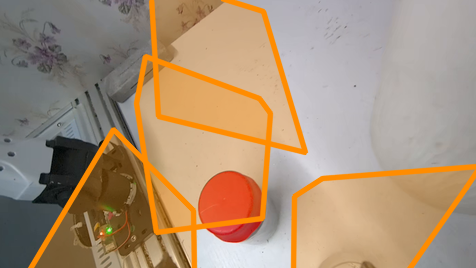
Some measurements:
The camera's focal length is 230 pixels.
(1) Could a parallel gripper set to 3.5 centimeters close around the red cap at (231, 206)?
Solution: no
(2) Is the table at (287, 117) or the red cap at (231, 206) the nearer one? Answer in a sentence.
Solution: The table at (287, 117) and the red cap at (231, 206) differ in depth, and the closer of them is the red cap.
